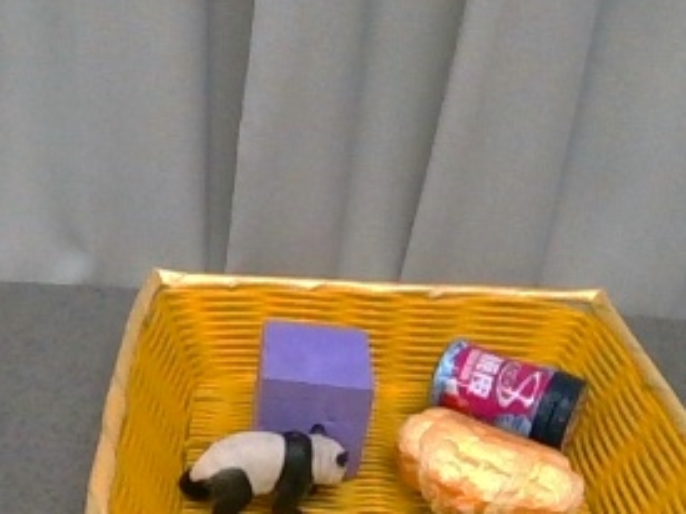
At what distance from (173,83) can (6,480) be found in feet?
0.92

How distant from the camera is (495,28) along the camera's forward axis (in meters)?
0.65

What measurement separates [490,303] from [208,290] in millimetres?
177

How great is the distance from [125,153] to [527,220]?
281 mm

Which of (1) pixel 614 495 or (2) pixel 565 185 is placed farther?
(2) pixel 565 185

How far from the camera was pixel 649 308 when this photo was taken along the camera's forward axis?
779mm

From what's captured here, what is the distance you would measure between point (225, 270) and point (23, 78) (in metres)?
0.19

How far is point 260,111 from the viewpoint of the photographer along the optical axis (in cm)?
64.7

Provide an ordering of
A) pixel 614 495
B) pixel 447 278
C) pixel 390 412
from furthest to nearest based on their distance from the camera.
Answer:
1. pixel 447 278
2. pixel 390 412
3. pixel 614 495

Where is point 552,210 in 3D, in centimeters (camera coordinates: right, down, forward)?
(14.3, -3.0, 72.5)

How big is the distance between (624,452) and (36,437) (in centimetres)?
32.5

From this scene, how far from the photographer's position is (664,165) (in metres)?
0.72

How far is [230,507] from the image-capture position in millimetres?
486

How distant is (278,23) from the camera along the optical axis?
2.042 ft

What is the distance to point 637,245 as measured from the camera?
75.3 centimetres

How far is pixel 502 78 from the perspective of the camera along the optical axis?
0.66 meters

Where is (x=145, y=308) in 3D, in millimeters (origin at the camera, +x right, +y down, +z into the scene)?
(-114, 29, 569)

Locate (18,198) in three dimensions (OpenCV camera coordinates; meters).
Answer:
(-0.229, -0.042, 0.692)

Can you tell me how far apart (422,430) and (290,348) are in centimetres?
8.2

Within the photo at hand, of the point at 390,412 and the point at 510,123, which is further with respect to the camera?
the point at 510,123

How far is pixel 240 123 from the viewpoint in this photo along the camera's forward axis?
651 millimetres

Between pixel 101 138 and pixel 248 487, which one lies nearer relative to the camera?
pixel 248 487

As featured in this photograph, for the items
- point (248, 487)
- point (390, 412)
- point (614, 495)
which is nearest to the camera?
point (248, 487)
